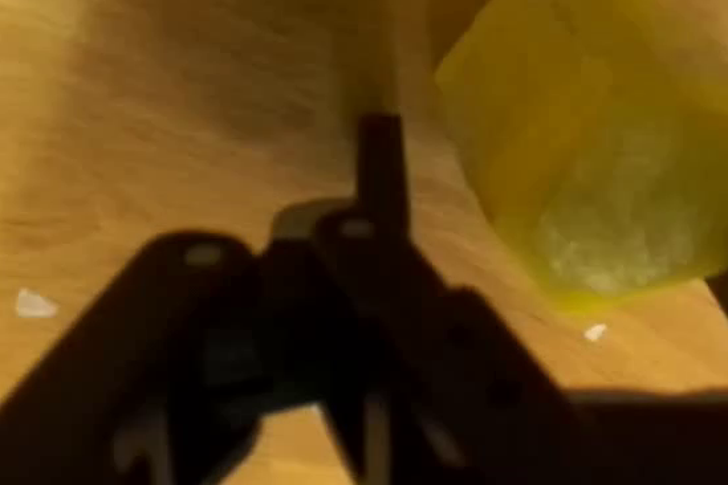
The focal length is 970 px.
To fit around the yellow block, the fingers should spread 53 mm.
Judging by eye, the yellow block is 115 mm from the camera.
